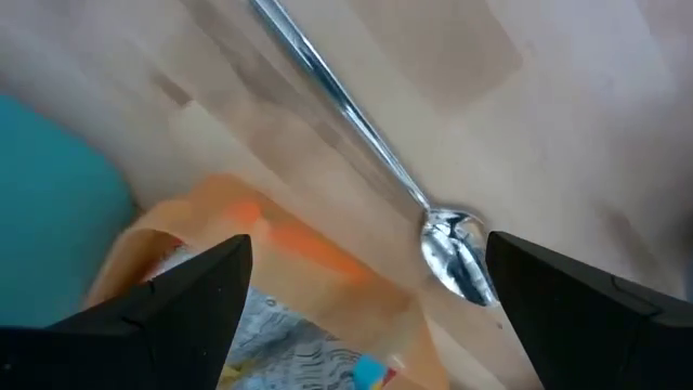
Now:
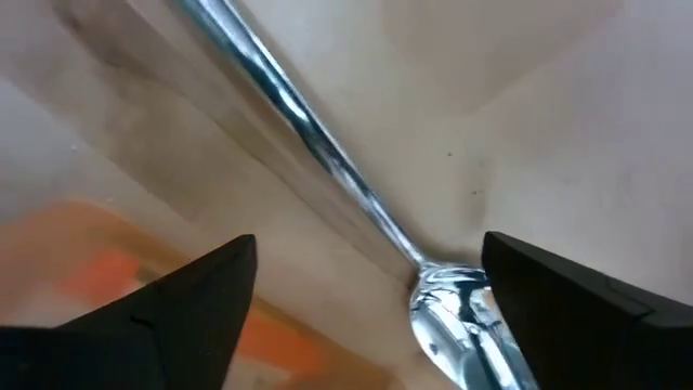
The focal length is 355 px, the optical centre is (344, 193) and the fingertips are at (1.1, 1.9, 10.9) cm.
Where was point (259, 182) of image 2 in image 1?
[333, 160]
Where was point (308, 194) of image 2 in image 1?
[362, 168]
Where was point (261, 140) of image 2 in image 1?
[336, 136]
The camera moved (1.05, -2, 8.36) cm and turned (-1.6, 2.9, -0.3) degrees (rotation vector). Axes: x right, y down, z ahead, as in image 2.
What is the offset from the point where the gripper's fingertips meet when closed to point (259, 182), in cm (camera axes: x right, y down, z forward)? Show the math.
Match in image 1: (333, 160)
Lens distortion: small
With the camera's turn undone = (333, 160) rotated by (1.6, -2.9, 0.3) degrees = (315, 150)
Parallax in x = 315 - 259 = 56 px
Pixels from centre = 315 - 344 = -29 px
Depth = (focal length · move right - pixels from centre · move ahead) / parallax = (355 · 1.05 - (-29) · 8.36) / 56 = (372.75 - (-242.44)) / 56 = 615.19 / 56 = 11.0 cm
Right of the camera = (x - centre x) · depth / focal length = (259 - 344) · 11.0 / 355 = -2.6 cm
Down from the camera = (y - centre y) · depth / focal length = (182 - 193) · 11.0 / 355 = -0.3 cm
Offset = (right, down, depth) - fingertips = (-2.6, -0.3, 11.0) - (1.1, 1.9, 10.9) = (-3.7, -2.2, 0.1) cm
Between the fingers? no
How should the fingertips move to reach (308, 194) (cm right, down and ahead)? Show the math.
Match in image 1: (362, 168)
Lens distortion: small
With the camera's turn undone = (362, 168) rotated by (1.6, -2.9, 0.3) degrees = (344, 158)
Parallax in x = 344 - 308 = 36 px
Pixels from centre = 344 - 344 = 0 px
Depth = (focal length · move right - pixels from centre · move ahead) / parallax = (355 · 1.05 - 0 · 8.36) / 36 = (372.75 - 0) / 36 = 372.75 / 36 = 10.4 cm
Right of the camera = (x - centre x) · depth / focal length = (308 - 344) · 10.4 / 355 = -1.1 cm
Down from the camera = (y - centre y) · depth / focal length = (194 - 193) · 10.4 / 355 = 0.0 cm
Offset = (right, down, depth) - fingertips = (-1.1, 0.0, 10.4) - (1.1, 1.9, 10.9) = (-2.2, -1.9, -0.5) cm
Between the fingers? no
